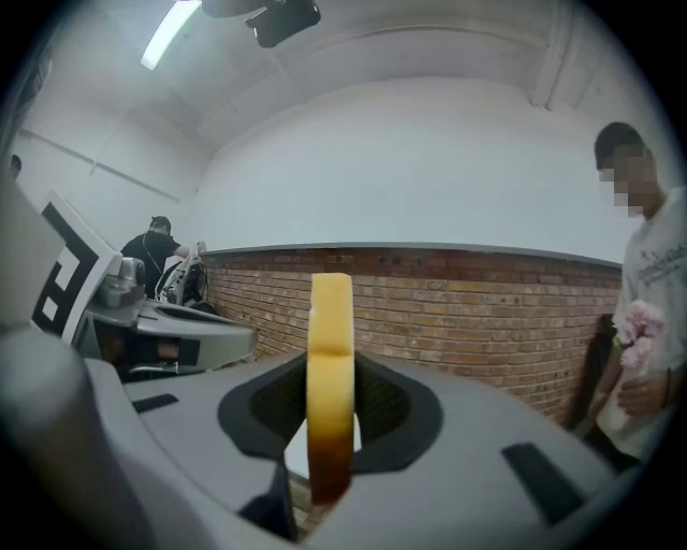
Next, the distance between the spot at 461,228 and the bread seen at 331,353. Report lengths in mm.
Roughly 747mm in a straight line.

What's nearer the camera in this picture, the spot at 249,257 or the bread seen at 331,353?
the bread seen at 331,353

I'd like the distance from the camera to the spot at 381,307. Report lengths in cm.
About 78.8cm from the camera.

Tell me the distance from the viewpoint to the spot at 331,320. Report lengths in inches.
Around 3.8in.

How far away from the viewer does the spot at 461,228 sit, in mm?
Maybe 582mm.

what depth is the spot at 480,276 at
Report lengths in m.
Its depth is about 0.641m.

